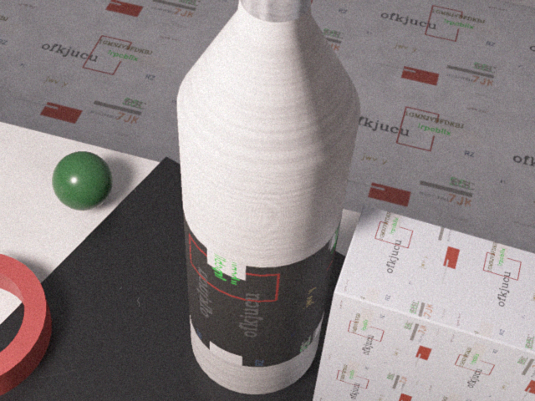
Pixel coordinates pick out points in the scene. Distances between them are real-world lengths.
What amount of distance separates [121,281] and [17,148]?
0.16 metres

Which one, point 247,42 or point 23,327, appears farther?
point 23,327

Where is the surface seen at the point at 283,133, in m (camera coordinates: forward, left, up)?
(0.378, -0.007, 0.030)

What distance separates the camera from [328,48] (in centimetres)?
38.5

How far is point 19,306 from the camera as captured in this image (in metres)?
0.60

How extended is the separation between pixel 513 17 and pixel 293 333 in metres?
1.70

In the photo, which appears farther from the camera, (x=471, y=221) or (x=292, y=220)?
(x=471, y=221)

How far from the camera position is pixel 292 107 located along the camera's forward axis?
37.4cm

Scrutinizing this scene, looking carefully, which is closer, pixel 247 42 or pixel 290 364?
pixel 247 42

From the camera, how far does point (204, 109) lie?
0.39 m

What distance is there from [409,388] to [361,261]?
90 mm

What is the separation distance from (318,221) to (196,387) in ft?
0.64

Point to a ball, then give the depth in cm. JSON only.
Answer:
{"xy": [82, 180], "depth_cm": 62.6}

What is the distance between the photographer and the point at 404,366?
0.47m

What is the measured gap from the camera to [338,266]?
0.63m

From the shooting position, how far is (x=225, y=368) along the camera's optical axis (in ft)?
1.81

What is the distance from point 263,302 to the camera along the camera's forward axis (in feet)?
1.56

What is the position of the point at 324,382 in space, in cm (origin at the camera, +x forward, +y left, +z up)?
(51.3, -3.4, -10.9)
